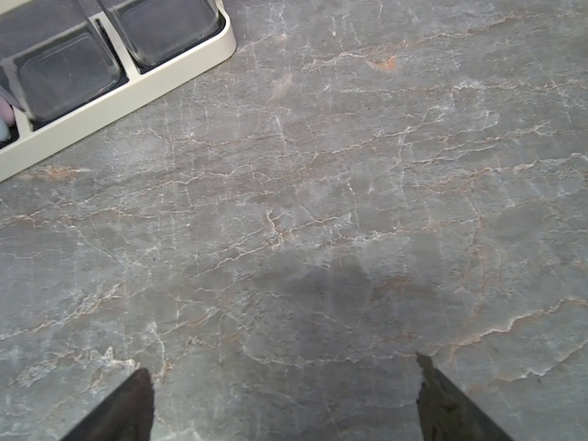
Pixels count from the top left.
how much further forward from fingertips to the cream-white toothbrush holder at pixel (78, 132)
Estimated 6.0 inches.
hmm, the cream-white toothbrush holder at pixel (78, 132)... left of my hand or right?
Looks like left.
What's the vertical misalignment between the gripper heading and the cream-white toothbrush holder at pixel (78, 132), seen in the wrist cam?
Estimate: 1.6 inches up.
